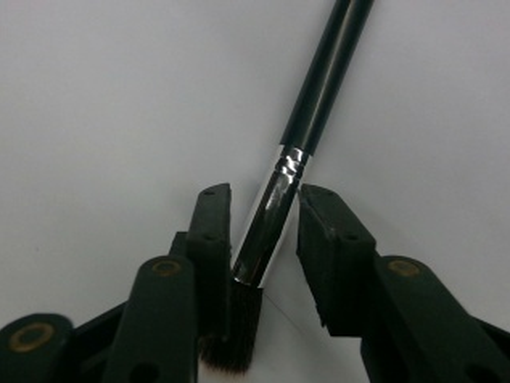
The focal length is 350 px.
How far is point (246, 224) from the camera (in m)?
0.110
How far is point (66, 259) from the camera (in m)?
0.122
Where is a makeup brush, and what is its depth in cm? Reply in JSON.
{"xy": [226, 354], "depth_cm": 9.6}
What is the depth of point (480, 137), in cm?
11.7
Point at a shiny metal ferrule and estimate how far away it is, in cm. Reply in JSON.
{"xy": [261, 242], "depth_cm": 10.6}
